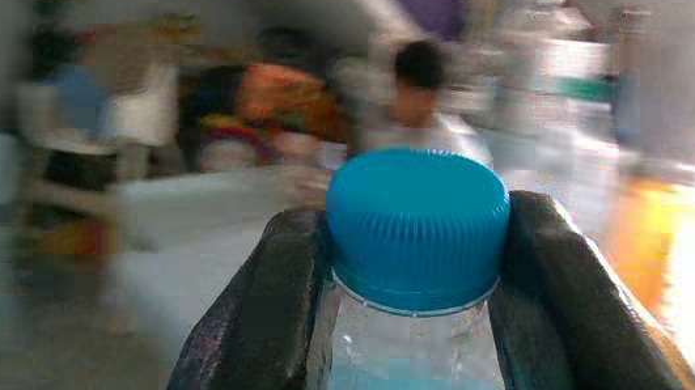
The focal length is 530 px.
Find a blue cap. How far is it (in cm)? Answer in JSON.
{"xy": [415, 217], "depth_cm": 7.8}
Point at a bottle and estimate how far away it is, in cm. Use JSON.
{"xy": [418, 257], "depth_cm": 7.8}
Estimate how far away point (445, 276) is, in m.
0.08
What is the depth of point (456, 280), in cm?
8.0
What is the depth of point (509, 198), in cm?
8.8
